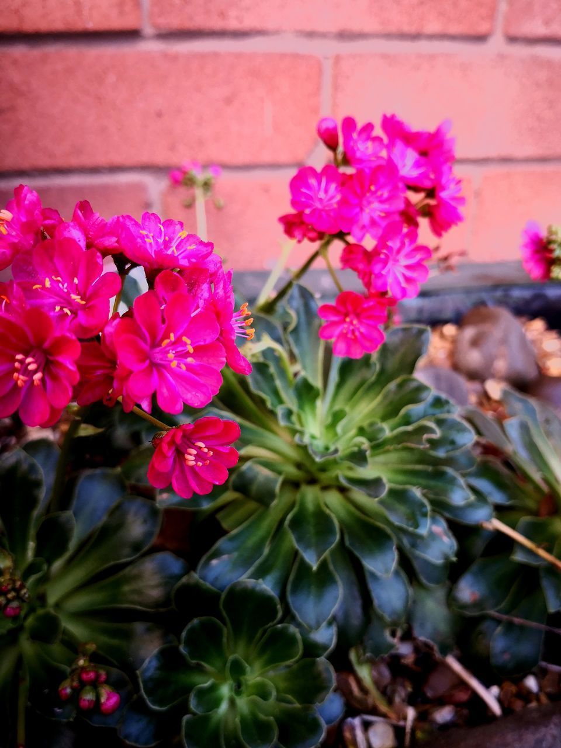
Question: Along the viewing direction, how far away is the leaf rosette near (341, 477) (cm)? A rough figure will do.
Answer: 35 cm

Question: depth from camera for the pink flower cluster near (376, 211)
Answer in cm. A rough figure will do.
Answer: 31 cm

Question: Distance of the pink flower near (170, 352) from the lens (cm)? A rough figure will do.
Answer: 24 cm

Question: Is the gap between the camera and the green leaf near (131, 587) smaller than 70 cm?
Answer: yep

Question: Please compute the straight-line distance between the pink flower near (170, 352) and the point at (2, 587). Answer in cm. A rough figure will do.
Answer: 13 cm

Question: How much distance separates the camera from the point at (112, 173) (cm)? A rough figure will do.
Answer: 48 cm

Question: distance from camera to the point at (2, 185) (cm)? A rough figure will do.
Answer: 46 cm

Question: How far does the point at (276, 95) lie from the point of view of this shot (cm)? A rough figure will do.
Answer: 47 cm

